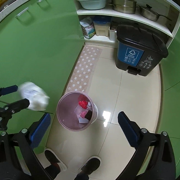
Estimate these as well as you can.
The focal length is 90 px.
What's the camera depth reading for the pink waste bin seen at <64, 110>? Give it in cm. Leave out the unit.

48.2

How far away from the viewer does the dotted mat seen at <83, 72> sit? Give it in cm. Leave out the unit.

80.3

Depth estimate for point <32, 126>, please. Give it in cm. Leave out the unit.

7.0

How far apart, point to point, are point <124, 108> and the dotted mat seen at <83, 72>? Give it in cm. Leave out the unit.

49.3

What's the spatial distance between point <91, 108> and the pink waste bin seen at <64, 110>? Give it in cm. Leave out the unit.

18.1

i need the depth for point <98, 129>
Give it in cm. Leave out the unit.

61.5

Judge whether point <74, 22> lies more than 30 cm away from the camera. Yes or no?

yes

